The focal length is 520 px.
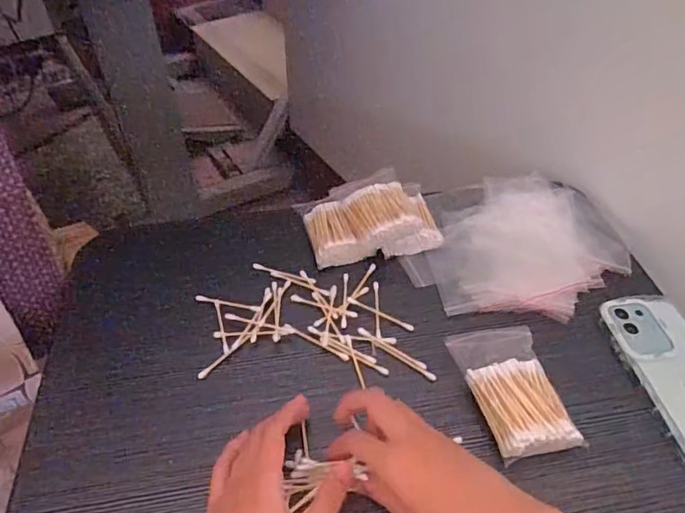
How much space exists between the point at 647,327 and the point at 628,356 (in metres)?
0.041

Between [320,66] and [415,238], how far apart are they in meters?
0.721

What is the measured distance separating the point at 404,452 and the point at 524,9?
718 millimetres

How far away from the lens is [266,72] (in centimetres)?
157.3

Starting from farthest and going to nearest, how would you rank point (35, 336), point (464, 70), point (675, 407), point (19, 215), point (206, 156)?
point (206, 156), point (464, 70), point (35, 336), point (19, 215), point (675, 407)

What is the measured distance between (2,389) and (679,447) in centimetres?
61.8

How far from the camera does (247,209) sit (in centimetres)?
132.9

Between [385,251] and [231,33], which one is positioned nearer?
[385,251]

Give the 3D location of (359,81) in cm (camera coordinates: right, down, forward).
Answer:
(3.5, -36.4, 108.4)

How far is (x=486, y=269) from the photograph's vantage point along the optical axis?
20.94 inches

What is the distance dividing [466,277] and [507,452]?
0.616ft

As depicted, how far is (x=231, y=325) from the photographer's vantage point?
49.2 cm

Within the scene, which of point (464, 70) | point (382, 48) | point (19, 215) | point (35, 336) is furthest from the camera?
point (382, 48)

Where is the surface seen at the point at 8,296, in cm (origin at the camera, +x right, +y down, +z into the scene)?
(-31.5, 3.8, 49.0)

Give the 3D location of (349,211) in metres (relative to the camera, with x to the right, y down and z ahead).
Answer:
(0.008, -0.047, 0.544)

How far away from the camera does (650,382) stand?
0.432 metres

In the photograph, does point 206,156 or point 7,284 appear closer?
point 7,284

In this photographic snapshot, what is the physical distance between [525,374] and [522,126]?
1.875ft

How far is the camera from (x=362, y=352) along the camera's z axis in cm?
47.5

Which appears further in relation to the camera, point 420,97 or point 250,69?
point 250,69

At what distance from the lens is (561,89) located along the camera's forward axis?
0.788 metres

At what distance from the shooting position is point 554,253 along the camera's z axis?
0.530 metres

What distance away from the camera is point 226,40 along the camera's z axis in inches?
60.59
